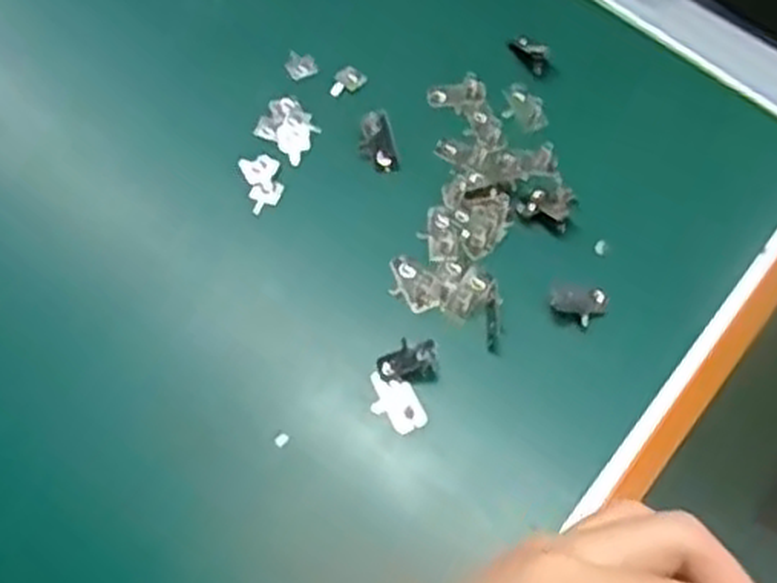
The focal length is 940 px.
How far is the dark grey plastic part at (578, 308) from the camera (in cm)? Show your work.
Edge pixels: (549, 305), (607, 305)
Real span ≈ 2.6 cm
Apparent span = 607 − 549 = 58 px
Distance from the camera = focal length × real span ÷ apparent span = 940 × 2.6 ÷ 58 = 42.1 cm
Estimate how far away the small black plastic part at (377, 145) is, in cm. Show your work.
Edge pixels: (370, 111), (384, 173)
Real span ≈ 3.1 cm
Apparent span = √((384 − 370)² + (173 − 111)²) = 64 px
Distance from the camera = focal length × real span ÷ apparent span = 940 × 3.1 ÷ 64 = 45.5 cm
